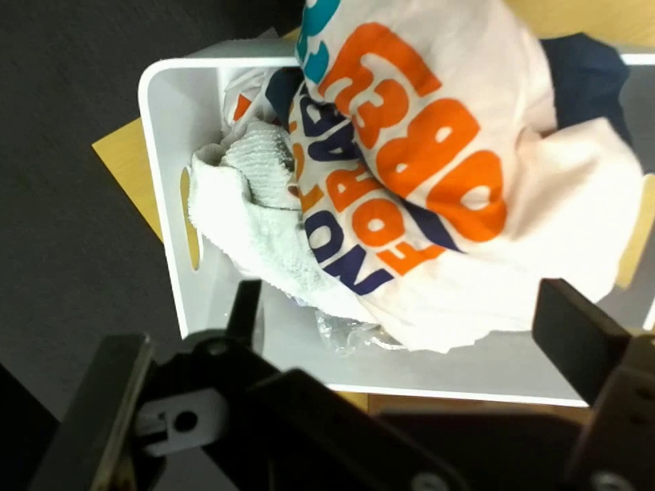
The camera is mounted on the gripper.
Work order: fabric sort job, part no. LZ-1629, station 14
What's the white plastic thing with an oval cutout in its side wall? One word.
Bin
Tell me the distance between the camera and the spot at [96, 55]. I need it in centimeters.
125.2 centimetres.
Tell me the distance from the viewpoint to the spot at [104, 237]. I need it in centimeters.
152.5 centimetres.
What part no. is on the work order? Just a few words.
LZ-1629
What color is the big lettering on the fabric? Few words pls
Orange, dark blue and teal
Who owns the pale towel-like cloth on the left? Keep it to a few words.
Can't tell from the photo
How much further away from here is the bin located at [421, 392] than the spot at [651, 139] in centimeters?
5.9 centimetres.
